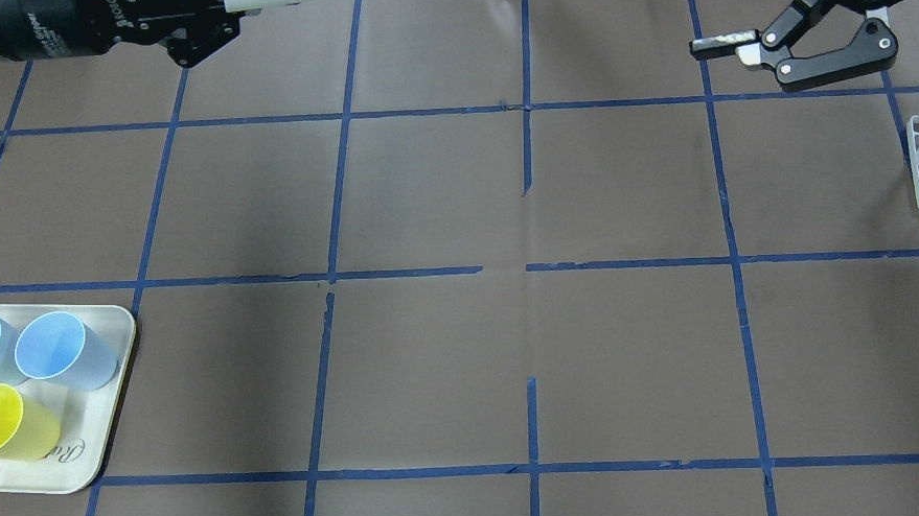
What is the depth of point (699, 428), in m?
0.794
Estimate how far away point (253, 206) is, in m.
0.942
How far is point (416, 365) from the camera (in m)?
0.837
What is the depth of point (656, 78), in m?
0.985
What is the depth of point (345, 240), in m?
0.910
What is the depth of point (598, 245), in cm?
89.4
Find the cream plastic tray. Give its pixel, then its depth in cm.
(5, 399), 79.9 cm
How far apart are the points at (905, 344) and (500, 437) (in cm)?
46.7
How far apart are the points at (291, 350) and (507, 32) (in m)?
0.532
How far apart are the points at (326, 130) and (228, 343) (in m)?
0.314
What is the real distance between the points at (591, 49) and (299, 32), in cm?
41.9
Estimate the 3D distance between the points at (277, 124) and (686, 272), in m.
0.577
